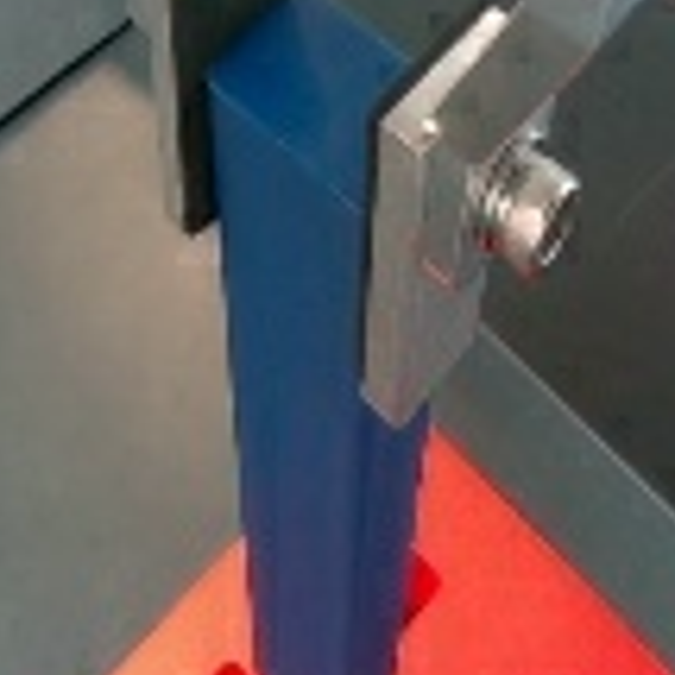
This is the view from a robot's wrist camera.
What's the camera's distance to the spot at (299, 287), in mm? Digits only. 145
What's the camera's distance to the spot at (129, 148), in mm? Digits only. 533
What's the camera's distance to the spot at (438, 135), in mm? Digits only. 113
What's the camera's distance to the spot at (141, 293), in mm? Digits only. 487
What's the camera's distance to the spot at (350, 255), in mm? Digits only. 133
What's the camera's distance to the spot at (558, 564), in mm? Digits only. 370
